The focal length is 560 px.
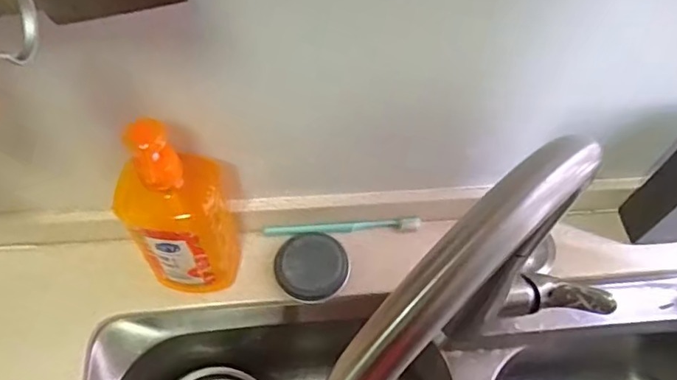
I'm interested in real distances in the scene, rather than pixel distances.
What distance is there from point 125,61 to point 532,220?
435 millimetres

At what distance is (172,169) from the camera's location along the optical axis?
1.506 ft

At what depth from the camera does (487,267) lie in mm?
247

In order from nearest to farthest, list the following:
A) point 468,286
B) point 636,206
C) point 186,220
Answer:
point 468,286, point 186,220, point 636,206

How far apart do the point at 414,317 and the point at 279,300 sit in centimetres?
38.1

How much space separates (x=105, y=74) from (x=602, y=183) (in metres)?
0.56

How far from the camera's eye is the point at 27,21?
250 millimetres

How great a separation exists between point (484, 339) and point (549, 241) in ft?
0.44

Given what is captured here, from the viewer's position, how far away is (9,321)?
0.60 meters

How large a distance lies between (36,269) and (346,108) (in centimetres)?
42.3

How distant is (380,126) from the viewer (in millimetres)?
774

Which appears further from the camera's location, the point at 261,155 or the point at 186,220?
the point at 261,155

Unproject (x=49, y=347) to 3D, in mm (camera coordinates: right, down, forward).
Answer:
(-300, 164, 585)

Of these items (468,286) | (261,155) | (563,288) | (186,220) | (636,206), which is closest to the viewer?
(468,286)

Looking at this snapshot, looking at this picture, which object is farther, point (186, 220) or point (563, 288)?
point (563, 288)

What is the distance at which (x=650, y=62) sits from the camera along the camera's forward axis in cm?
73.0

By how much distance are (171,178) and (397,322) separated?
0.905 feet

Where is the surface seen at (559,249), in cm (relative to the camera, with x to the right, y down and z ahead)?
(27.1, 7.3, 68.0)

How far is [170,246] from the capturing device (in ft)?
1.71

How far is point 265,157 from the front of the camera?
28.70 inches

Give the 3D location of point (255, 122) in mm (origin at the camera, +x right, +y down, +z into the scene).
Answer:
(-106, -86, 711)

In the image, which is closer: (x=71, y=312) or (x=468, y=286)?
(x=468, y=286)

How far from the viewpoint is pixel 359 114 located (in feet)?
2.52
